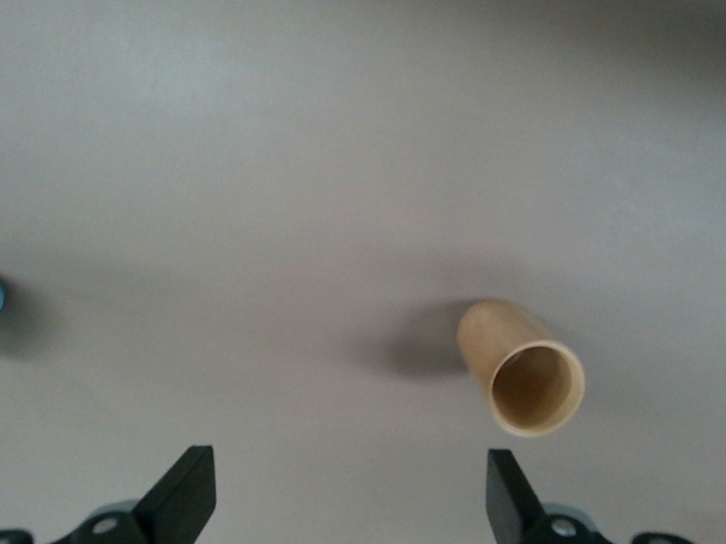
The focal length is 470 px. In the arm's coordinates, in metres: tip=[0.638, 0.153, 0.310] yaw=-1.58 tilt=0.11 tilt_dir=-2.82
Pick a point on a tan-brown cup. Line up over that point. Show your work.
Tan-brown cup: at (496, 344)
Spot straight below the gripper: (361, 281)
Error right in the picture ~ 0.112 m
Error up in the picture ~ -0.036 m
Picture right, in the arm's axes = (cos(yaw), sin(yaw)) = (cos(-1.58), sin(-1.58)) = (-0.009, -1.000)
Picture up, in the arm's axes = (-sin(yaw), cos(yaw)) = (1.000, -0.009)
Move = error right * picture right + error up * picture up = 0.112 * (-0.009, -1.000) + (-0.036) * (1.000, -0.009) = (-0.037, -0.112) m
Goal = tip + move = (0.638, 0.153) + (-0.037, -0.112) = (0.601, 0.041) m
Length of the move = sqrt((-0.037)**2 + (-0.112)**2) = 0.118 m
Lined up to begin with (within 0.02 m)? 0.118 >= 0.02, so no
